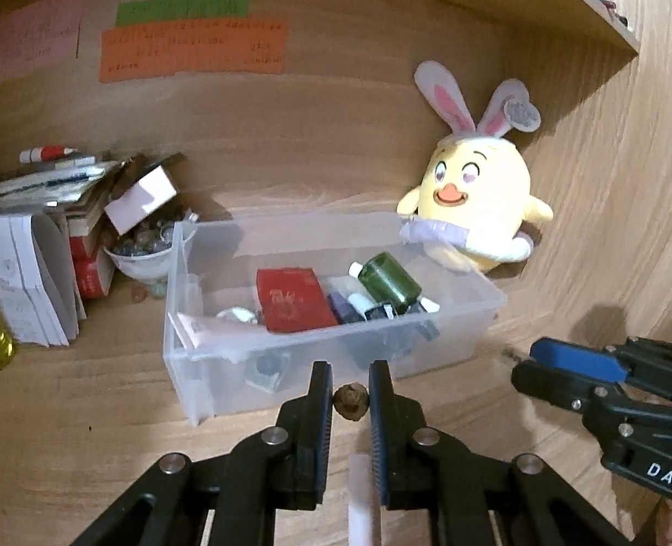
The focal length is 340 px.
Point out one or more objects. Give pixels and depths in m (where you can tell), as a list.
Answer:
- clear plastic bin (330, 348)
- dark green bottle (387, 280): 0.311 m
- pale lip-balm tube (362, 522): 0.155 m
- red booklet (293, 300): 0.283 m
- small brown nut-like ball (351, 400): 0.121 m

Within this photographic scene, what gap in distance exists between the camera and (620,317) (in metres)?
0.283

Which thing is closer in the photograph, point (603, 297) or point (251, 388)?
point (251, 388)

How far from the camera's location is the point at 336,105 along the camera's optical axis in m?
0.373

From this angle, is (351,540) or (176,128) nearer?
(351,540)

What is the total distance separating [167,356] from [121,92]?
29.8 cm

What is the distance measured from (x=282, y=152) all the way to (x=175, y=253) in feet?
0.657

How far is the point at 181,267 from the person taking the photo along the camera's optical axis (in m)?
0.256

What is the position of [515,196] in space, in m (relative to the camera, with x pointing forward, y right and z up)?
(0.343, 0.207, 0.091)

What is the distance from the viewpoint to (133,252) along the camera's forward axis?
28.2cm

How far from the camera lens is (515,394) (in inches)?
10.30

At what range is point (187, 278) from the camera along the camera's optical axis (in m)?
0.302

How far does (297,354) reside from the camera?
20.3 cm

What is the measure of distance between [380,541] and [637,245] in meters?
0.377

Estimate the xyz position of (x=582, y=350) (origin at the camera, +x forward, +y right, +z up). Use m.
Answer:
(0.144, 0.135, -0.042)

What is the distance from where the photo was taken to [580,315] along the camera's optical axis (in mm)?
339

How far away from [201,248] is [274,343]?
163mm

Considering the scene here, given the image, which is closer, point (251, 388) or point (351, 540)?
point (351, 540)
